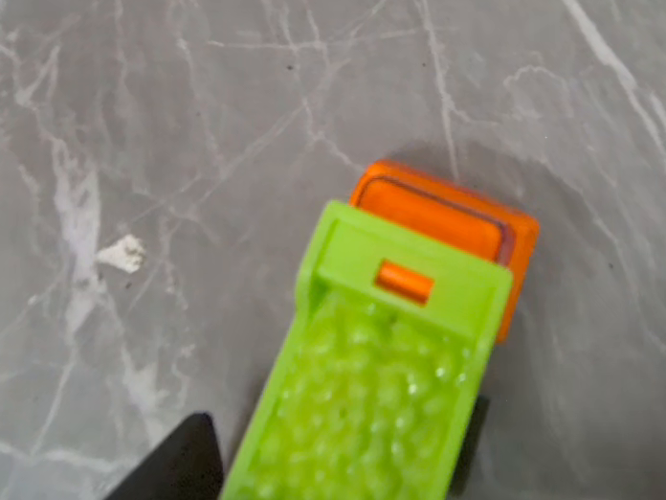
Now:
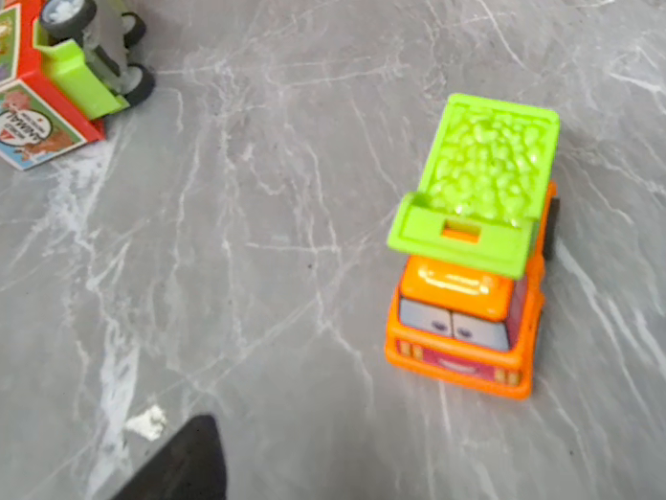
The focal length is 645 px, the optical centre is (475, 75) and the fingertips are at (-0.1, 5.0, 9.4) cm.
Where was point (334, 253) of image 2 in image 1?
[318, 50]
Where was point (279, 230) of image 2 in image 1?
[246, 24]
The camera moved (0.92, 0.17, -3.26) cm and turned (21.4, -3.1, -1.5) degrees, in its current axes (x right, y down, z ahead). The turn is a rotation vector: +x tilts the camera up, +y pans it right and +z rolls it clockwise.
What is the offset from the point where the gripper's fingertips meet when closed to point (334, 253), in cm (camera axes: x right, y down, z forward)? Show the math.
Match in image 1: (318, 50)
Lens distortion: small, but non-square pixels can throw off triangulation
Depth by eye ≈ 15.0 cm
Right of the camera ≈ -3.3 cm
Down from the camera ≈ 3.9 cm
Offset = (right, down, depth) - fingertips = (-3.3, 3.9, 15.0) - (-0.1, 5.0, 9.4) = (-3.2, -1.1, 5.6) cm
Between the fingers? no
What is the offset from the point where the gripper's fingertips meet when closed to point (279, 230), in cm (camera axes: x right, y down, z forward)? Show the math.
Match in image 1: (246, 24)
Lens distortion: small, but non-square pixels can throw off triangulation
Depth by eye ≈ 15.5 cm
Right of the camera ≈ -4.7 cm
Down from the camera ≈ 3.5 cm
Offset = (right, down, depth) - fingertips = (-4.7, 3.5, 15.5) - (-0.1, 5.0, 9.4) = (-4.6, -1.5, 6.1) cm
Between the fingers? no
